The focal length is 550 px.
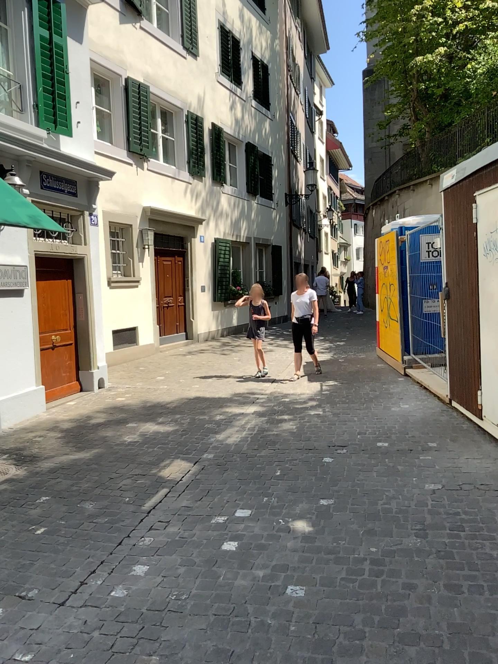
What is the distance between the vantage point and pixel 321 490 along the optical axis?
3.97 metres

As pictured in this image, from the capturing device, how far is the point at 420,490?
387cm

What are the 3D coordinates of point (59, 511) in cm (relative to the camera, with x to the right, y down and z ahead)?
(-132, 125, 383)

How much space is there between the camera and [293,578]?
2.85 m

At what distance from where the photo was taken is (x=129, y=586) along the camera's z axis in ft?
9.43

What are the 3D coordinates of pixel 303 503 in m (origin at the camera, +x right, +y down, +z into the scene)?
(0.36, 1.18, 3.77)

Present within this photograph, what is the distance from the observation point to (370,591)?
2.69 m

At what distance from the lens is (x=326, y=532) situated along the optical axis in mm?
3332

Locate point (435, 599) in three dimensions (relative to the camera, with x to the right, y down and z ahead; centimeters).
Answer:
(87, 126, 259)

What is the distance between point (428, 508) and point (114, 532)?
2.01 meters

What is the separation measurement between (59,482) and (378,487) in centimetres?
244

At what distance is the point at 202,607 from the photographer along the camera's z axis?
8.70ft

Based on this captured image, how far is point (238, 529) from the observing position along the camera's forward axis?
11.3 feet

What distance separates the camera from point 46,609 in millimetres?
2713

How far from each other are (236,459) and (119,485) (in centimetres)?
102
